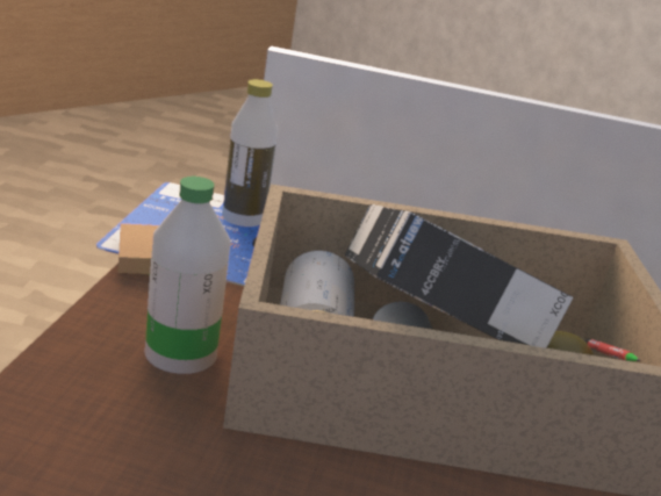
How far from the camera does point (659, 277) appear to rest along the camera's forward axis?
137.6cm

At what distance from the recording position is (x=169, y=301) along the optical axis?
73.0cm

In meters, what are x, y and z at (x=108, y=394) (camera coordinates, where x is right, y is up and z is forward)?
(-0.195, -0.129, 0.719)

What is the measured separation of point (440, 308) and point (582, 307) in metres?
0.290

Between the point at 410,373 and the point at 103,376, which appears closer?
the point at 410,373

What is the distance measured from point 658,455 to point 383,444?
221mm

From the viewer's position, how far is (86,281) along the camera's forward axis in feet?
7.821

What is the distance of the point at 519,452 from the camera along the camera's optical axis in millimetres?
701

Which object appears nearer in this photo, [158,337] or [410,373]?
[410,373]

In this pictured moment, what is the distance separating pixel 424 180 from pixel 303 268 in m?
0.613

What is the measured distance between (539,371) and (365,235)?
8.98 inches

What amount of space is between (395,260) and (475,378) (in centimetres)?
11.3

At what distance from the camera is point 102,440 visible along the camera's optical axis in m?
0.666

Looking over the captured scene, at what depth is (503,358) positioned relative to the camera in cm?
66.1

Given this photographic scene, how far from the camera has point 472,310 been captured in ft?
2.286

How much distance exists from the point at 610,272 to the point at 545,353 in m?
0.265

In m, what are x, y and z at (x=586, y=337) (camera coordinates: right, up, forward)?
(0.279, -0.098, 0.932)

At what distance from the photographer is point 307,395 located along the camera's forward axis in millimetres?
684

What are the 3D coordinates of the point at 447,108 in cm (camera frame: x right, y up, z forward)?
(18.7, 22.3, 134.1)

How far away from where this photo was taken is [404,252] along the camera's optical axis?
686mm
